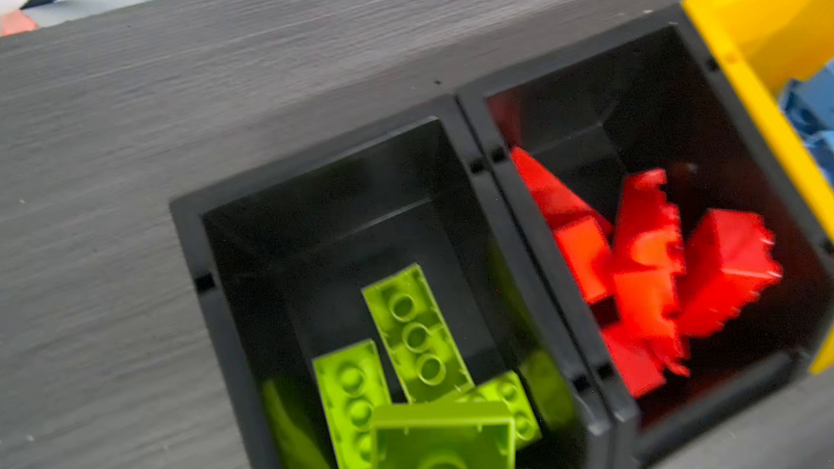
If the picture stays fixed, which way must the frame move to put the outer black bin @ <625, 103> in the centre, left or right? Right.
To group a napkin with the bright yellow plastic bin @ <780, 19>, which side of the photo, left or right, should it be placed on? Right.
